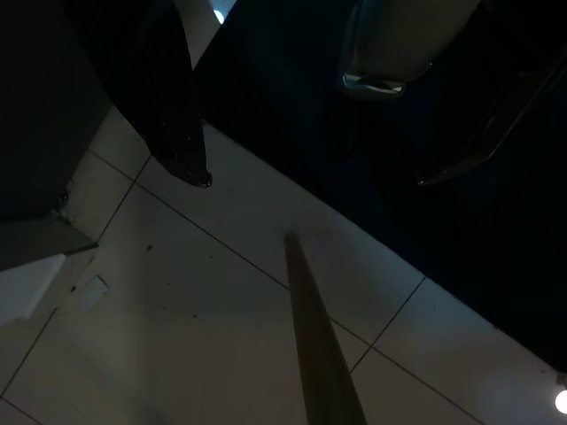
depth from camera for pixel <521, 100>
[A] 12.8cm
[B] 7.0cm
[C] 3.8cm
[B] 7.0cm
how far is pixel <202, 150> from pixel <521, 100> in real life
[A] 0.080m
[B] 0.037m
[A] 0.080m
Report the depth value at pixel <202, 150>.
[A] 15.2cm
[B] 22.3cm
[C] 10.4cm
[C] 10.4cm
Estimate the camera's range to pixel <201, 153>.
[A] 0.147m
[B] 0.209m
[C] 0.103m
[C] 0.103m
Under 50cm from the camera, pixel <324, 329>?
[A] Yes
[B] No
[A] Yes
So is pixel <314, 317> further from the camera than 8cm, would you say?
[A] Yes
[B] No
[A] Yes
